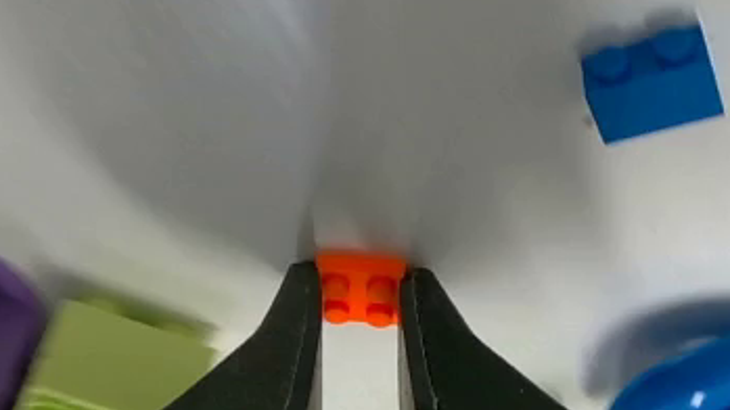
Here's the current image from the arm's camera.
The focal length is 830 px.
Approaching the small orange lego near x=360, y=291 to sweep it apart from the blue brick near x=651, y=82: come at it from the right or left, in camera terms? right
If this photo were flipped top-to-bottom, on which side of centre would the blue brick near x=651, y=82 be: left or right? right
